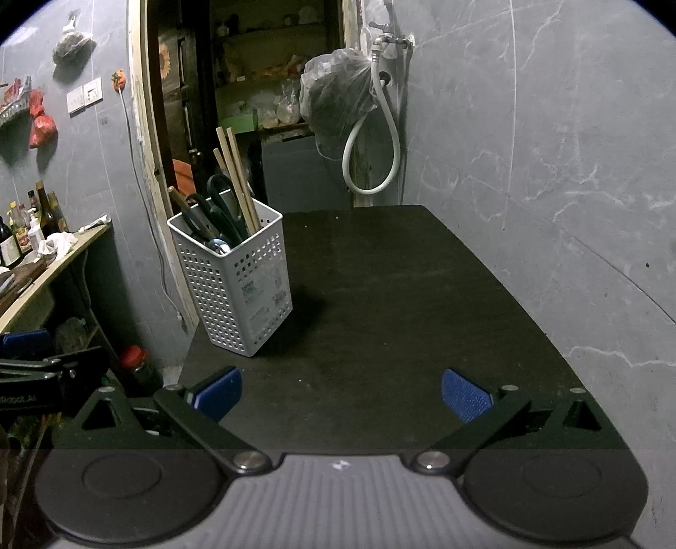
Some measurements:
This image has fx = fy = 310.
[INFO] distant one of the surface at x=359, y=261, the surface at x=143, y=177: the surface at x=143, y=177
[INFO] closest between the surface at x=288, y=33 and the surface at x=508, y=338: the surface at x=508, y=338
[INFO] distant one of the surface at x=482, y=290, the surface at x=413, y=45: the surface at x=413, y=45
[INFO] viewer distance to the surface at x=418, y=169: 805 mm
